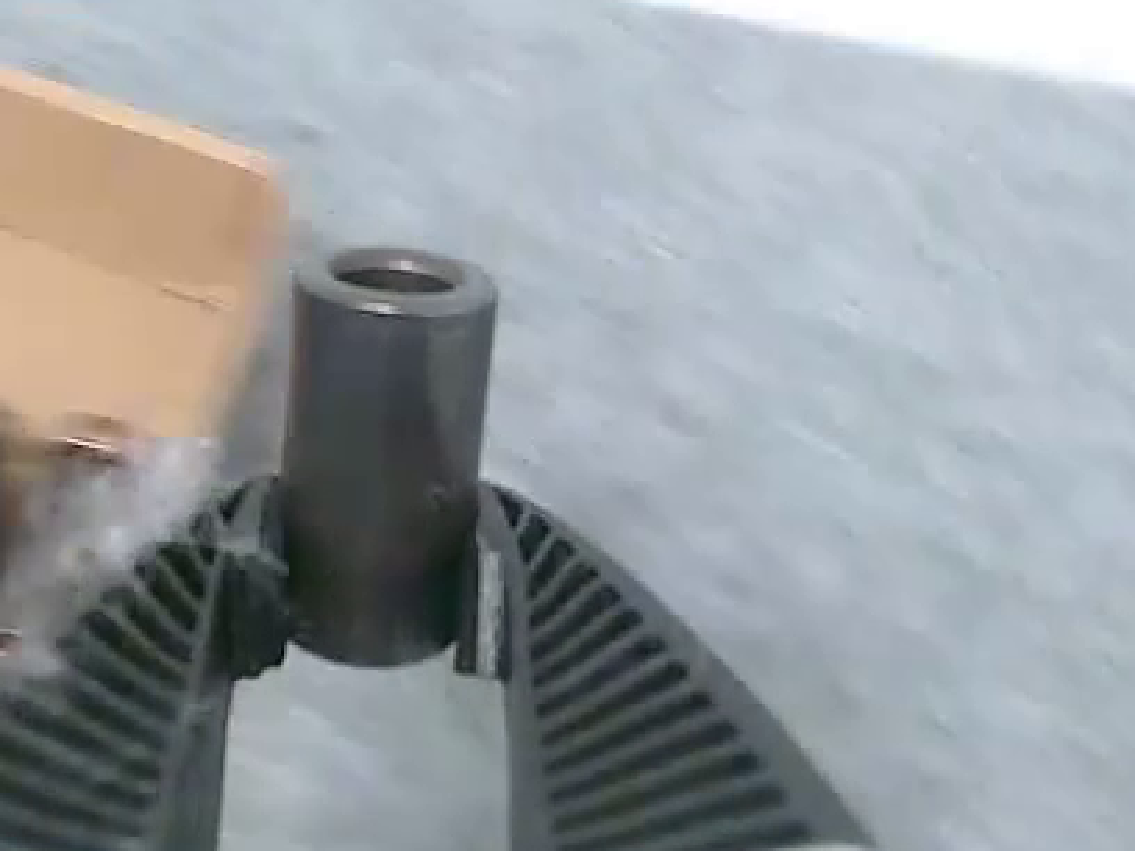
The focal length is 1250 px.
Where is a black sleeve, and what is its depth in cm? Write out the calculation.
Pixel: (390, 429)
Opposite edges: (282, 449), (478, 465)
Apparent span = √((478 − 282)² + (465 − 449)²) = 197 px
Real span ≈ 1.8 cm
Distance from the camera = focal length × real span ÷ apparent span = 1250 × 1.8 ÷ 197 = 11.4 cm
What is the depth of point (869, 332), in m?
0.326
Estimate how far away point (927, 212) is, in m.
0.368
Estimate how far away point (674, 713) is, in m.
0.091
